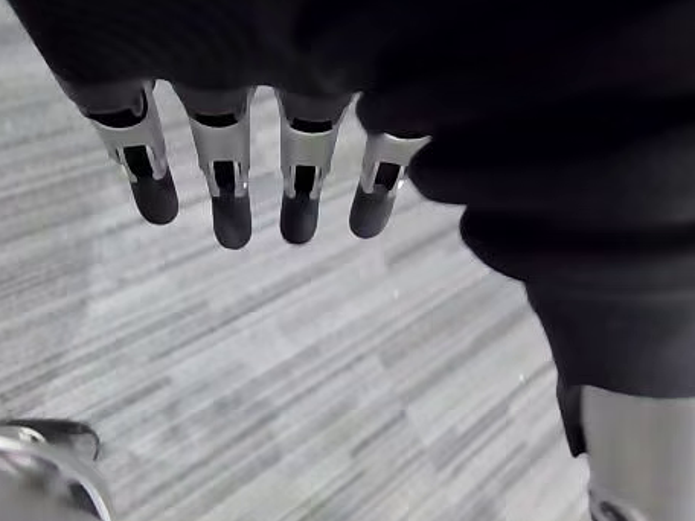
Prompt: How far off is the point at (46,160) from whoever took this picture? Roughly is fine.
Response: Roughly 53 centimetres from the viewpoint.

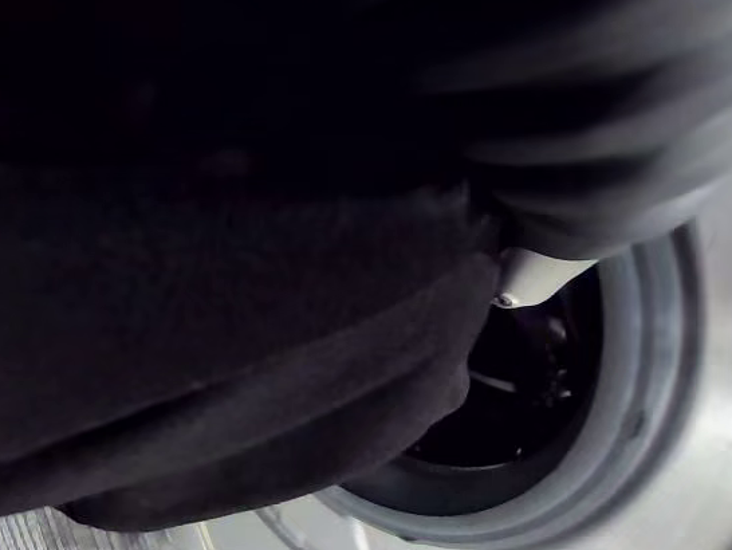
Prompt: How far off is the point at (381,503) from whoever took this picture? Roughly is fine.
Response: Roughly 31 centimetres from the viewpoint.

